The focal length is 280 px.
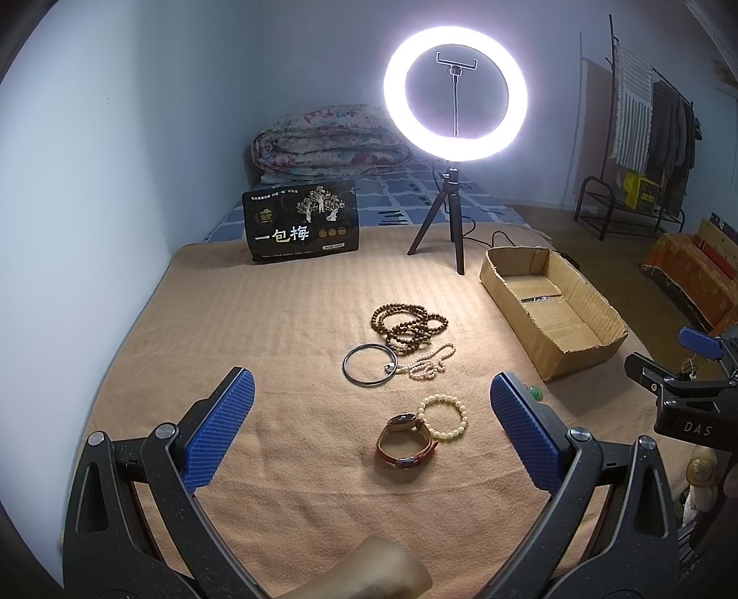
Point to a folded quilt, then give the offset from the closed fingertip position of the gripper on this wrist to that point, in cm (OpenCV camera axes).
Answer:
[332, 138], offset (-15.8, -68.3, 94.7)

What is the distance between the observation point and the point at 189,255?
595mm

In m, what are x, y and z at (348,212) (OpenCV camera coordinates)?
(-0.044, -0.161, 0.569)

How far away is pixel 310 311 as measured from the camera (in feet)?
1.48

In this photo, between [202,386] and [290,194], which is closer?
[202,386]

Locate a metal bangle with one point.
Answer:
[369, 363]

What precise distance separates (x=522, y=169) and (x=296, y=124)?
5.082 feet

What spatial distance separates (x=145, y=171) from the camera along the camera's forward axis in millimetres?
439

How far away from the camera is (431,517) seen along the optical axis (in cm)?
20.4

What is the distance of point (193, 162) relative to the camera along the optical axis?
65.0cm

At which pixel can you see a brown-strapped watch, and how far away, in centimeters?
[406,440], 27.6 centimeters

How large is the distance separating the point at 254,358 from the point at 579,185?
2481 millimetres

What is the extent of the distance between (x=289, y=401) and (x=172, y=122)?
724mm

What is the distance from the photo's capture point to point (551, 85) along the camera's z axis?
127.1cm

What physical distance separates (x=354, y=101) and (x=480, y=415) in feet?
5.16

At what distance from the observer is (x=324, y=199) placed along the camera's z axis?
54.7 cm

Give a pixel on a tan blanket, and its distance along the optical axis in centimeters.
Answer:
(300, 322), 43.2 centimeters

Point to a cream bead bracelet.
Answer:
[443, 417]

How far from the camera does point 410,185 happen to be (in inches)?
41.71

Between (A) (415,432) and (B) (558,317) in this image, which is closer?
(A) (415,432)

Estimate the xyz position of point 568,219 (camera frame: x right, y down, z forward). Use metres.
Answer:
(1.462, -0.524, 1.677)

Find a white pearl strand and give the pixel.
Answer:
[431,364]

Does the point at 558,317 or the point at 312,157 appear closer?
the point at 558,317
